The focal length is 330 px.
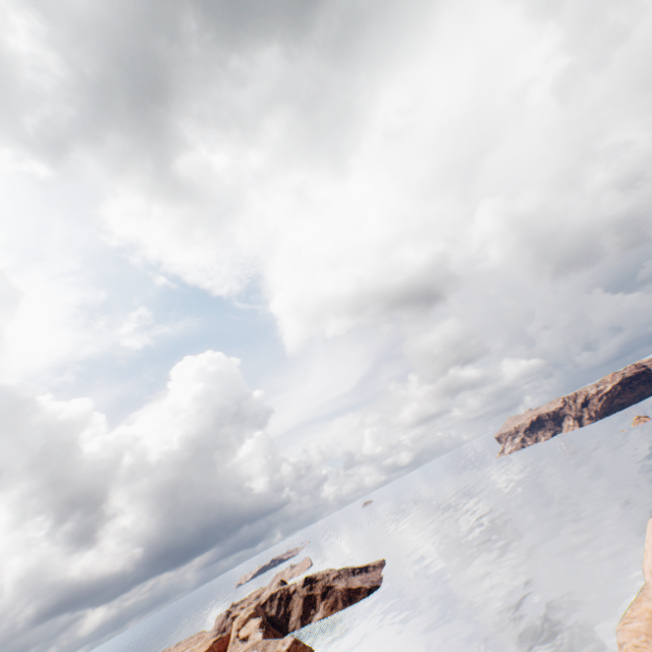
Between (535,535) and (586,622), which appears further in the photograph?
(535,535)

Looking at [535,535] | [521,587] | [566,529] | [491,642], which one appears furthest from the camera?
[535,535]

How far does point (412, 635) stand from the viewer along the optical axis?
58688 millimetres

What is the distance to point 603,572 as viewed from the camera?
161ft

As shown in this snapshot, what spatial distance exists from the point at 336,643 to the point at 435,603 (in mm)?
23916

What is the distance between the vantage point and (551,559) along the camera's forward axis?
195ft

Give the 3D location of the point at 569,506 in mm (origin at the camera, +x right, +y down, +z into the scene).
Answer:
(58097, 43058, 77625)

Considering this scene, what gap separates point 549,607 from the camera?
47500mm

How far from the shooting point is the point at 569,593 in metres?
48.2

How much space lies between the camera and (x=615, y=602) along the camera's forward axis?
42.2 meters

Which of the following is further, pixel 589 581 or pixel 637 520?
pixel 637 520

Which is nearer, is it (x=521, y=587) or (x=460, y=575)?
(x=521, y=587)

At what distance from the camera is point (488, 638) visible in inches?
1881

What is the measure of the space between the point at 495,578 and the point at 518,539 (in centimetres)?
1582

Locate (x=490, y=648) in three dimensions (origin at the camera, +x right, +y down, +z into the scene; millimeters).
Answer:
(23011, 45095, 45594)

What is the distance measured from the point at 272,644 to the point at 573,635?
54429 millimetres

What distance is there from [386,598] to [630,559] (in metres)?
53.8

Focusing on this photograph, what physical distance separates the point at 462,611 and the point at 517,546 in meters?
22.5

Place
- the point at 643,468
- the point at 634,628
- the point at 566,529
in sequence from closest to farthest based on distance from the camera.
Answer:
the point at 634,628
the point at 566,529
the point at 643,468

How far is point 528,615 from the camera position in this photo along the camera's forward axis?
1896 inches

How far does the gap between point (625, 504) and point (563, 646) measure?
40.3m

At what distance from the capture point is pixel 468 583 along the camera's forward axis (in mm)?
66688

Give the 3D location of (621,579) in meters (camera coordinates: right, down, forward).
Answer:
(41.50, 35.50, 45.72)
